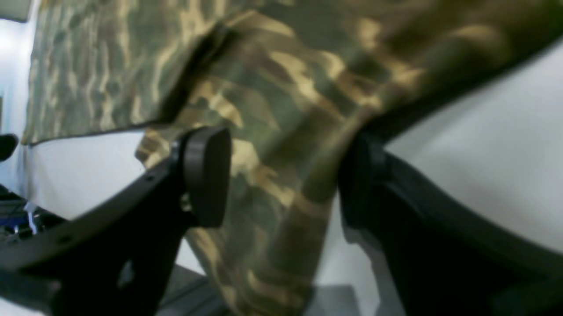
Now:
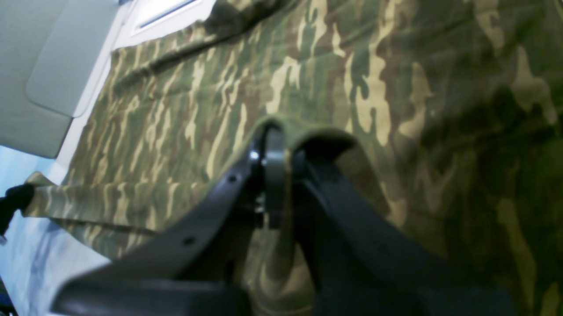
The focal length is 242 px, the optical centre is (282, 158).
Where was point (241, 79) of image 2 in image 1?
out of view
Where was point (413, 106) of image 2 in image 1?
out of view
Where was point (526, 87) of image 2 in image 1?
out of view
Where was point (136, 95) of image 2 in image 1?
out of view
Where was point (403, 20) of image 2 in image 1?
out of view
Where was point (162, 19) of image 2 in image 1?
out of view
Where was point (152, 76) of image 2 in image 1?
out of view
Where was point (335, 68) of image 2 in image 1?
out of view
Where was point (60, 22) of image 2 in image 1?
out of view
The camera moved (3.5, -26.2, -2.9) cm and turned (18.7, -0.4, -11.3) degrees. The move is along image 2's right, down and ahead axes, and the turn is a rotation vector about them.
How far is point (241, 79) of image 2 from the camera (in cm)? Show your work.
In image 1: out of view, so can't triangulate
Depth by eye ~ 28.4 cm
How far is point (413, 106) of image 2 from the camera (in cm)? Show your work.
In image 1: out of view, so can't triangulate
Depth by eye ~ 17.5 cm
